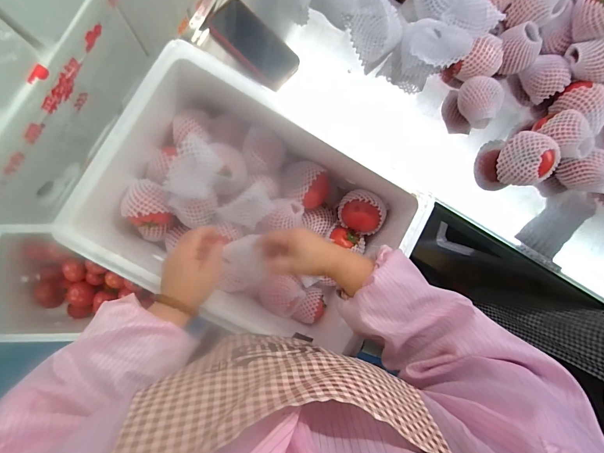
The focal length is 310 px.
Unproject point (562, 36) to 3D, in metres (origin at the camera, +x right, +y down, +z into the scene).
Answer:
(0.468, -0.342, 0.567)

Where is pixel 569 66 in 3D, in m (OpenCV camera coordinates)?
(0.483, -0.290, 0.570)

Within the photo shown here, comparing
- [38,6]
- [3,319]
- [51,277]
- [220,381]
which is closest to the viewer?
[220,381]

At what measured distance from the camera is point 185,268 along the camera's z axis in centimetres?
42.8

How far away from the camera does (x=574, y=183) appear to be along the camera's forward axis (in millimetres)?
597

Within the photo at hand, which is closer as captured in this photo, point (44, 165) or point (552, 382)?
point (552, 382)

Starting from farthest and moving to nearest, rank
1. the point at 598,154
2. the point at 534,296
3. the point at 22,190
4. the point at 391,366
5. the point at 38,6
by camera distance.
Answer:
the point at 534,296 > the point at 22,190 > the point at 598,154 > the point at 38,6 > the point at 391,366

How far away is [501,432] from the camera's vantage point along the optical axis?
225 mm

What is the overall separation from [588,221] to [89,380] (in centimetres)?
101.2

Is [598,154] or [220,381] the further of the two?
[598,154]

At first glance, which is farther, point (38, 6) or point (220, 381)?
point (38, 6)

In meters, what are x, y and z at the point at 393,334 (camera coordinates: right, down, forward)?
(0.109, 0.128, 0.371)

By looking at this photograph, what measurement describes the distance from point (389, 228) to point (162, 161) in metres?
0.44

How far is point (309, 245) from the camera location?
0.45 meters

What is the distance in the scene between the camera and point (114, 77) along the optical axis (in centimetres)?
74.2

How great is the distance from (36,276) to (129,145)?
893 mm

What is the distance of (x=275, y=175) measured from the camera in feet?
2.04

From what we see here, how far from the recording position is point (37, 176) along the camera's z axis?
2.257 feet

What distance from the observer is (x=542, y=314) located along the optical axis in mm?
716

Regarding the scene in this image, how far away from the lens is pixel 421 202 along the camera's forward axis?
20.94 inches

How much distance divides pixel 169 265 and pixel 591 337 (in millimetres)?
788

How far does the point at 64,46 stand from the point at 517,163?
852mm

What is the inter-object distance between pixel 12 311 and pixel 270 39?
1.16 meters
